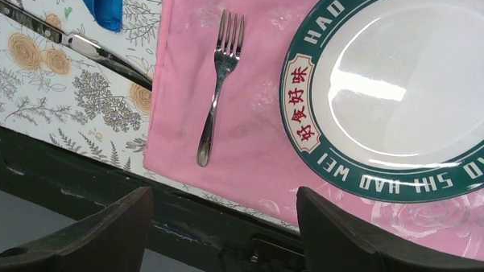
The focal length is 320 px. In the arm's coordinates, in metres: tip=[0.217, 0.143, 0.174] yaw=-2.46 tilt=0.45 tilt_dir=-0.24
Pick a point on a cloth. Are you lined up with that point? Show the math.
Cloth: at (255, 170)
Where the gripper would land: (275, 89)
Gap right in the image ≈ -0.014 m
Gap up in the image ≈ -0.089 m
Image right, in the arm's axes = (cos(yaw), sin(yaw)) = (cos(-2.46), sin(-2.46)) = (-0.777, -0.630)
Image up, in the arm's axes = (-sin(yaw), cos(yaw)) = (0.630, -0.777)
Move = gap right × image right + gap up × image up = -0.014 × (-0.777, -0.630) + (-0.089) × (0.630, -0.777) = (-0.045, 0.078) m
Target = tip + move = (0.217, 0.143) + (-0.045, 0.078) = (0.172, 0.221) m
Distance to move = √((-0.045)² + 0.078²) = 0.090 m
Lined up (within 0.02 m)? 0.090 ≥ 0.02, so no
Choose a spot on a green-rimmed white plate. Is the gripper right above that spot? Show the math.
Green-rimmed white plate: at (382, 79)
Where the gripper would land: (275, 89)
Gap right in the image ≈ 0.085 m
Gap up in the image ≈ 0.017 m
Image right, in the arm's axes = (cos(yaw), sin(yaw)) = (cos(-2.46), sin(-2.46)) = (-0.777, -0.630)
Image up, in the arm's axes = (-sin(yaw), cos(yaw)) = (0.630, -0.777)
Move = gap right × image right + gap up × image up = 0.085 × (-0.777, -0.630) + 0.017 × (0.630, -0.777) = (-0.055, -0.067) m
Target = tip + move = (0.217, 0.143) + (-0.055, -0.067) = (0.162, 0.076) m
Distance to move = √((-0.055)² + (-0.067)²) = 0.087 m
Lined up (within 0.02 m)? 0.087 ≥ 0.02, so no
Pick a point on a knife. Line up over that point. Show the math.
Knife: at (78, 43)
Where the gripper would land: (275, 89)
Gap right in the image ≈ -0.197 m
Gap up in the image ≈ 0.031 m
Image right, in the arm's axes = (cos(yaw), sin(yaw)) = (cos(-2.46), sin(-2.46)) = (-0.777, -0.630)
Image up, in the arm's axes = (-sin(yaw), cos(yaw)) = (0.630, -0.777)
Move = gap right × image right + gap up × image up = -0.197 × (-0.777, -0.630) + 0.031 × (0.630, -0.777) = (0.173, 0.100) m
Target = tip + move = (0.217, 0.143) + (0.173, 0.100) = (0.390, 0.243) m
Distance to move = √(0.173² + 0.100²) = 0.200 m
Lined up to begin with (within 0.02 m)? 0.200 ≥ 0.02, so no
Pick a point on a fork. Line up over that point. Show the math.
Fork: at (227, 55)
Where the gripper would land: (275, 89)
Gap right in the image ≈ -0.044 m
Gap up in the image ≈ 0.027 m
Image right, in the arm's axes = (cos(yaw), sin(yaw)) = (cos(-2.46), sin(-2.46)) = (-0.777, -0.630)
Image up, in the arm's axes = (-sin(yaw), cos(yaw)) = (0.630, -0.777)
Move = gap right × image right + gap up × image up = -0.044 × (-0.777, -0.630) + 0.027 × (0.630, -0.777) = (0.051, 0.007) m
Target = tip + move = (0.217, 0.143) + (0.051, 0.007) = (0.268, 0.150) m
Distance to move = √(0.051² + 0.007²) = 0.051 m
Lined up to begin with (within 0.02 m)? 0.051 ≥ 0.02, so no
